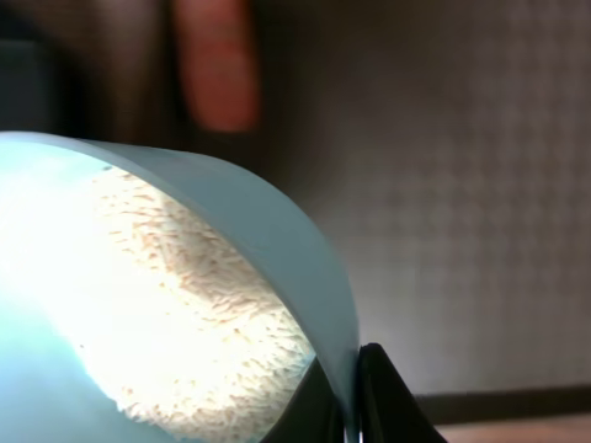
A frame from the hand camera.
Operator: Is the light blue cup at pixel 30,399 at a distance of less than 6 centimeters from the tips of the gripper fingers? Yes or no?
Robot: no
